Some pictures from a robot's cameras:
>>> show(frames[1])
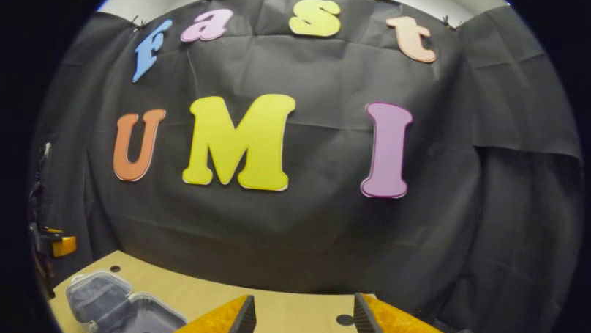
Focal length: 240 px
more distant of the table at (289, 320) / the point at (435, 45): The point at (435, 45).
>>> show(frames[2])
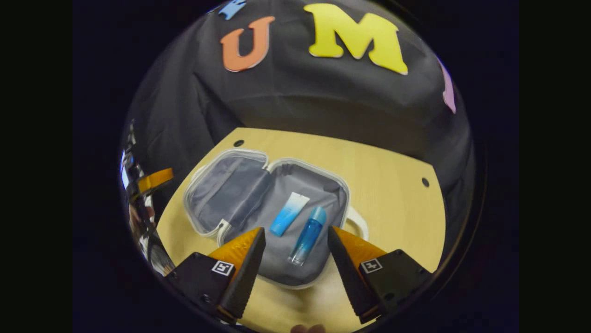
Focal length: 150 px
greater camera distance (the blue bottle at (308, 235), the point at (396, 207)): The point at (396, 207).
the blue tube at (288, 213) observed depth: 318 mm.
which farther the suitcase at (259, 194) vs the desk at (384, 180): The desk.
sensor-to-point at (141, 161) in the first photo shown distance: 764 mm.
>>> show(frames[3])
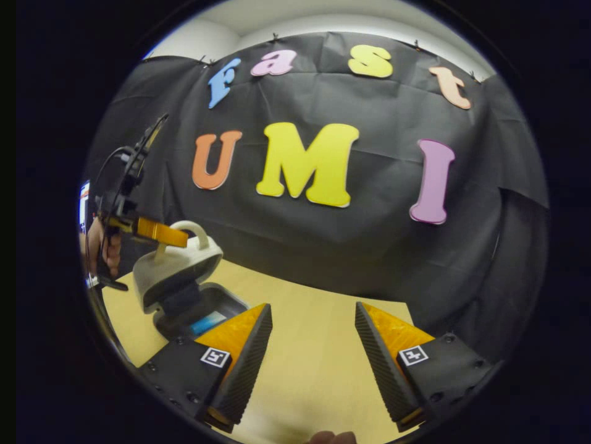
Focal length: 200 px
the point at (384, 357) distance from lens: 67 mm.
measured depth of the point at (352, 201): 621 mm.
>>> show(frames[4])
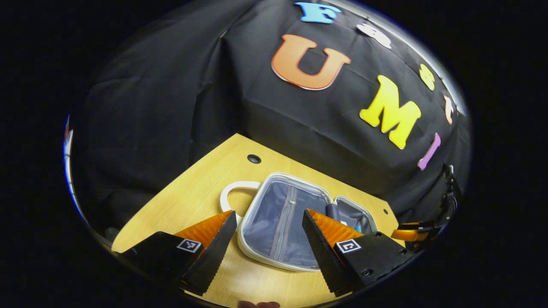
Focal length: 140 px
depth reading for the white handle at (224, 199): 238 mm.
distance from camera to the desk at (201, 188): 282 mm.
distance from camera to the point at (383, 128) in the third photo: 562 mm.
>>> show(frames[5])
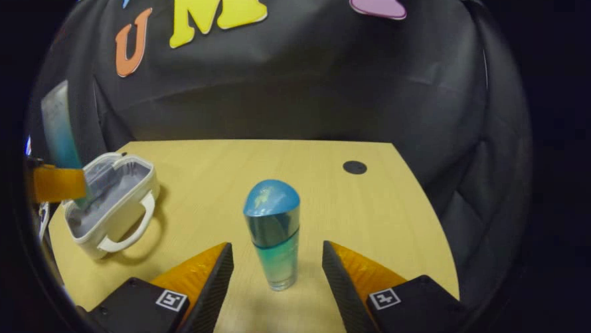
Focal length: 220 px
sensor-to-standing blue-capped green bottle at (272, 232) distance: 127 mm.
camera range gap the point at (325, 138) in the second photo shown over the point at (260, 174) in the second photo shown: 226 mm.
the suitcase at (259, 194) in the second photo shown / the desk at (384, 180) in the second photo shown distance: 365 mm.
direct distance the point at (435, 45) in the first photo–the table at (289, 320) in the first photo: 1308 mm.
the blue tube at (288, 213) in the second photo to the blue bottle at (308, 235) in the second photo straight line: 75 mm.
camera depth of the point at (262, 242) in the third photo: 777 mm.
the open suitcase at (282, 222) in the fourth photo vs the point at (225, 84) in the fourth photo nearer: The open suitcase at (282, 222) in the fourth photo.
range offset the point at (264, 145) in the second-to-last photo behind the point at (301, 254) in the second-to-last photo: 431 mm.
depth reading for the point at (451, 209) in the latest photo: 655 mm.
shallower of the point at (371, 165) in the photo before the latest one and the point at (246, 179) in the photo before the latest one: The point at (246, 179) in the photo before the latest one.
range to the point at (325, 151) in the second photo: 518 mm.
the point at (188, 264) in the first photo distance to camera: 675 mm.
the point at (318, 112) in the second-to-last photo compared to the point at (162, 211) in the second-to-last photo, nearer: The point at (162, 211) in the second-to-last photo.
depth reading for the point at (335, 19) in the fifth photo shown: 371 mm.
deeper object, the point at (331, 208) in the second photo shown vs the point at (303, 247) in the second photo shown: The point at (331, 208) in the second photo shown.
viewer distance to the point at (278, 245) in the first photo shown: 651 mm.
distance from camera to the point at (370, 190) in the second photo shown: 372 mm.
